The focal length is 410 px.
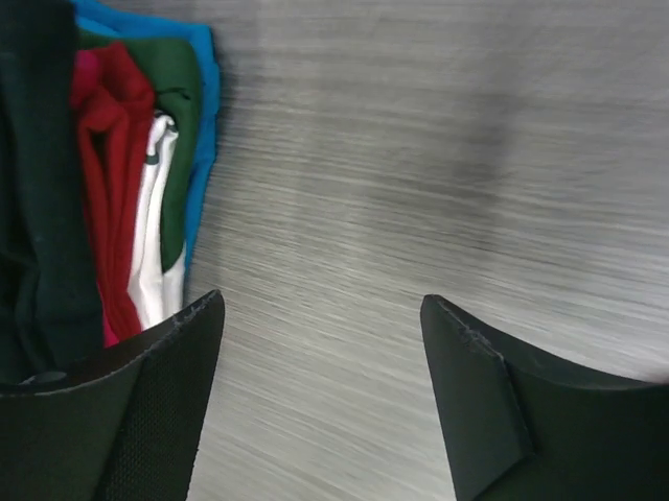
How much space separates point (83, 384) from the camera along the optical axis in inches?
2.66

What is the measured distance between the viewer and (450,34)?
0.489 ft

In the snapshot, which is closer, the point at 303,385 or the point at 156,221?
the point at 156,221

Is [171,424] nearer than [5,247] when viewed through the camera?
Yes

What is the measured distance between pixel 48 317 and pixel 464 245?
183 millimetres

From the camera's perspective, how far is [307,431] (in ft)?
0.81

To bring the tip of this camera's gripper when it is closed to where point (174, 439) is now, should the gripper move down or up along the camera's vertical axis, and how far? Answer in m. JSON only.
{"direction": "down", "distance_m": 0.027}

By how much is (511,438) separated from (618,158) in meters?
0.11

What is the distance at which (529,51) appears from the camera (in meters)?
0.14

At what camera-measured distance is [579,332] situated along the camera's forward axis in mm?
160

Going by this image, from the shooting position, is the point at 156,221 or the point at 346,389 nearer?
the point at 156,221

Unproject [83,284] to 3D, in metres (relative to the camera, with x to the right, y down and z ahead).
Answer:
(-0.112, 0.014, 0.181)

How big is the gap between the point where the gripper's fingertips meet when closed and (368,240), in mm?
50

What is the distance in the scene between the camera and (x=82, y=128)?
0.15 m

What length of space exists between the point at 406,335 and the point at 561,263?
0.246ft

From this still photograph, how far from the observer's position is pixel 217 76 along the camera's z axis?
0.19 metres

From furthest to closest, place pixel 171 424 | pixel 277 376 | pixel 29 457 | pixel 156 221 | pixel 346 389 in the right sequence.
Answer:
pixel 277 376 → pixel 346 389 → pixel 156 221 → pixel 171 424 → pixel 29 457

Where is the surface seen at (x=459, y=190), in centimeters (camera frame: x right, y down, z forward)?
(5.0, -2.5, 16.5)

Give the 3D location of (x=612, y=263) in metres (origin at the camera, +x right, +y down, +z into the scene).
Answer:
(0.101, 0.004, 0.148)

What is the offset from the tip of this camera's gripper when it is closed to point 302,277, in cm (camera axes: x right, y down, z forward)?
(-1.4, -0.6, 6.4)

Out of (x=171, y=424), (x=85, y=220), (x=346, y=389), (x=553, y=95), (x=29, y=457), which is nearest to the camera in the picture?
(x=29, y=457)

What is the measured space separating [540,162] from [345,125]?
0.261 feet

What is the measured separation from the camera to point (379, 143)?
173 mm

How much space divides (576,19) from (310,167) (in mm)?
114

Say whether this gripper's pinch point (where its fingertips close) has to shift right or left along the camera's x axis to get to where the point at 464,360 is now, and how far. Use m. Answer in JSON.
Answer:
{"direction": "right", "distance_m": 0.036}

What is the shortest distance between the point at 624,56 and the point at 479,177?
5.8cm

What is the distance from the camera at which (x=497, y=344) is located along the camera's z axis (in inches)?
3.68
